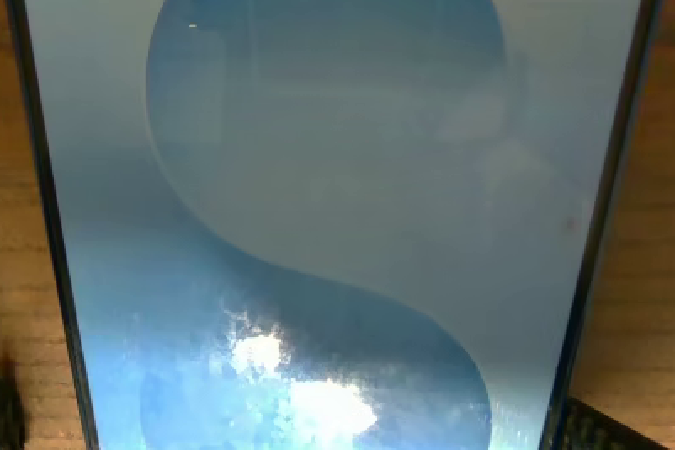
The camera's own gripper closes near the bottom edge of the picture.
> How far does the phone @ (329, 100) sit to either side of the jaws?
0.8 centimeters to the right to line up with the phone.
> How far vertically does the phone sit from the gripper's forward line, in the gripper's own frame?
Moving 5.7 centimeters up aligns it.
